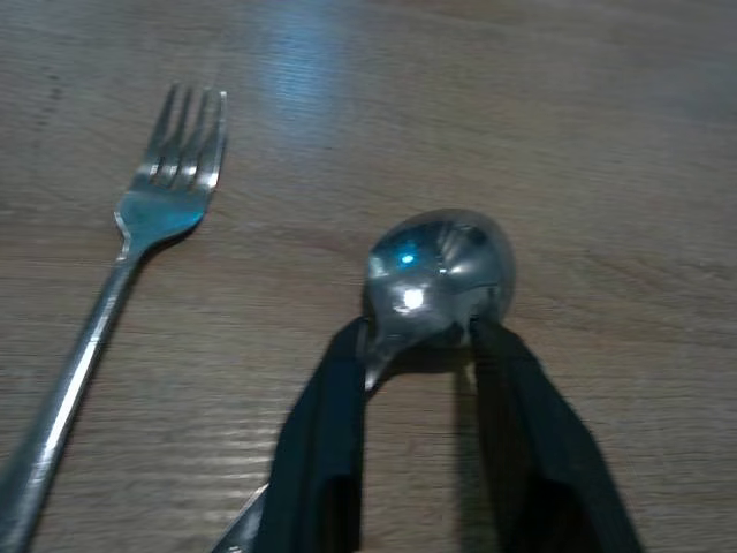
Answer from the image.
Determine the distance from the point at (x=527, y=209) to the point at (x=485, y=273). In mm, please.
51 mm
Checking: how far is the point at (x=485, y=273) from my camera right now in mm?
110 mm
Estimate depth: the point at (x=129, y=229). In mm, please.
117 mm
